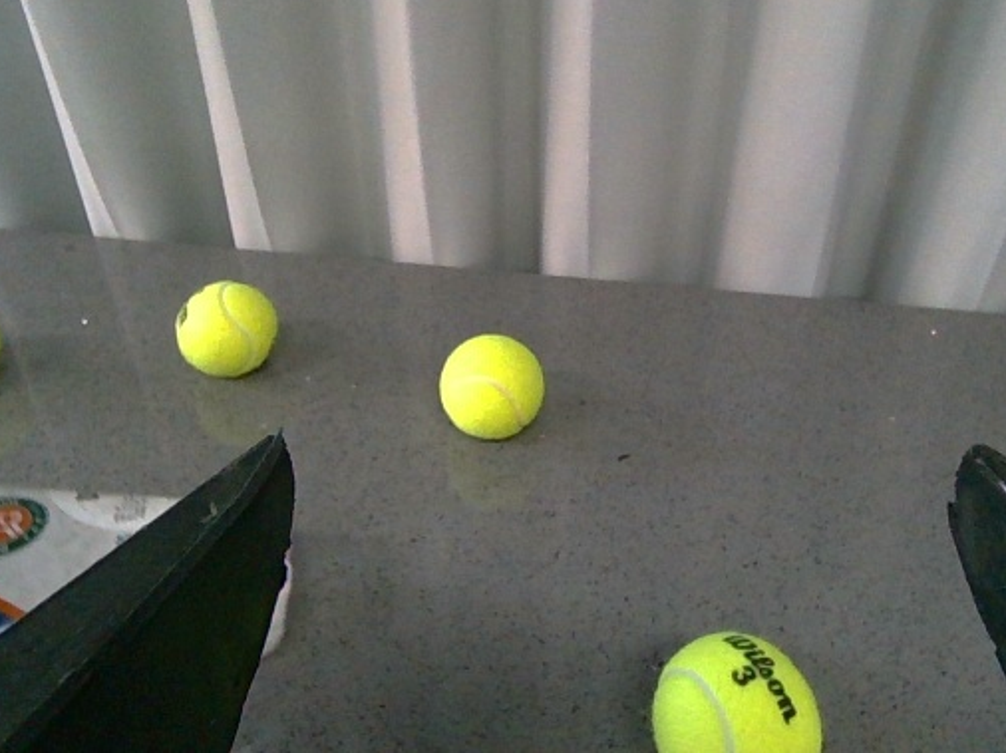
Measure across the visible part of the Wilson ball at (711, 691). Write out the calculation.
Physical size ≈ 6.3 cm
Endpoints: (655, 691), (812, 691)
Size in pixels = 812 − 655 = 157 px
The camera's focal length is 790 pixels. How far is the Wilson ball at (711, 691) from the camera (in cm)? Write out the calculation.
Depth = focal length × physical size ÷ size in pixels = 790 × 6.3 ÷ 157 = 31.7 cm
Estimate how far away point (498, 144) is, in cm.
69.1
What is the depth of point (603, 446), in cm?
52.6
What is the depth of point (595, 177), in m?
0.664
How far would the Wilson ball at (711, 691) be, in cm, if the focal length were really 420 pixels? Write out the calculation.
Depth = focal length × physical size ÷ size in pixels = 420 × 6.3 ÷ 157 = 16.9 cm
